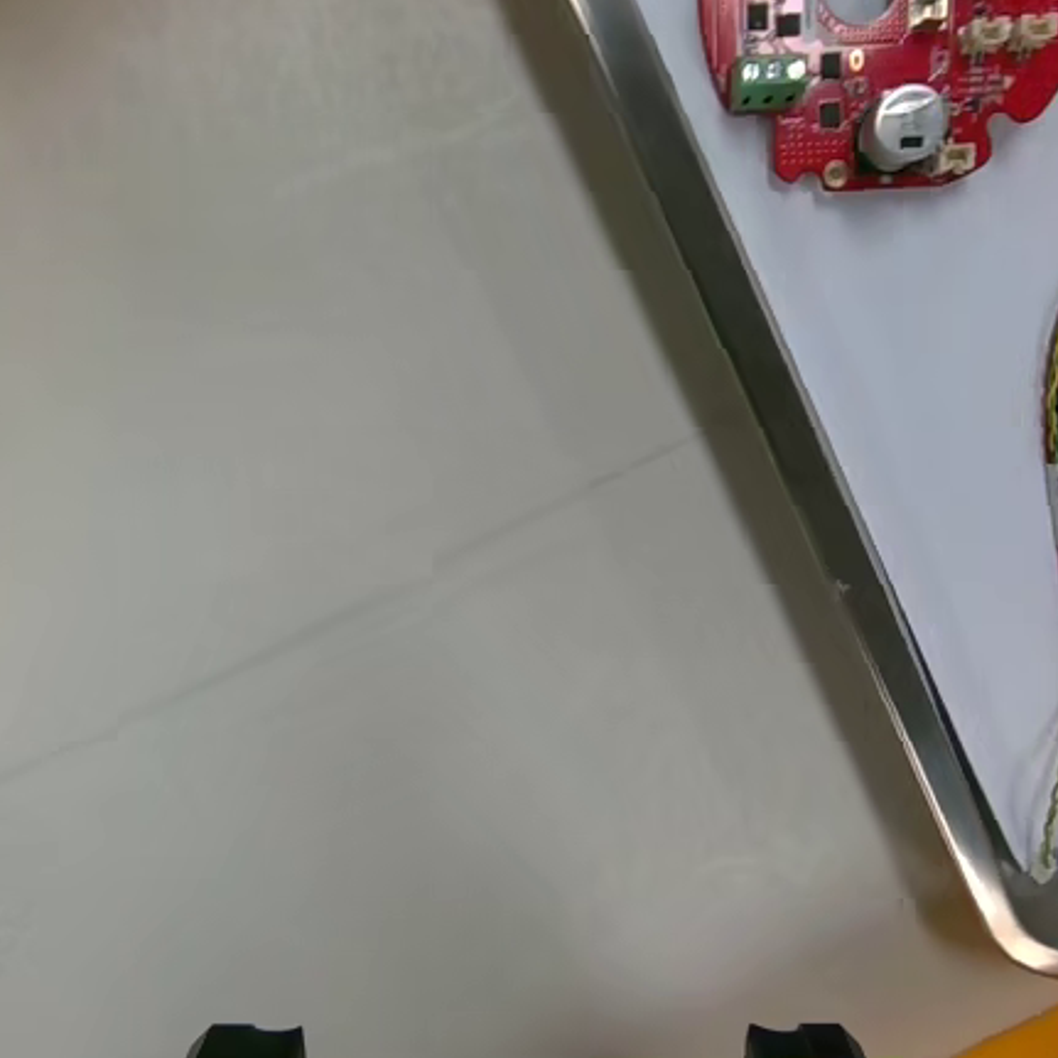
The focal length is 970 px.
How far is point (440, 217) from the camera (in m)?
0.23
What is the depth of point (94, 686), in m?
0.24
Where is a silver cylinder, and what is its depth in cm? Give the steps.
Location: (911, 123)
Edge pixels: (876, 100), (930, 154)
Size in pixels = sqrt((930 - 876)^2 + (154 - 100)^2) = 76 px
Real size: about 1.7 cm
Depth = focal length * real size / size in pixels = 970 * 1.7 / 76 = 21.7 cm
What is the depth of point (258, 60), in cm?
21.4
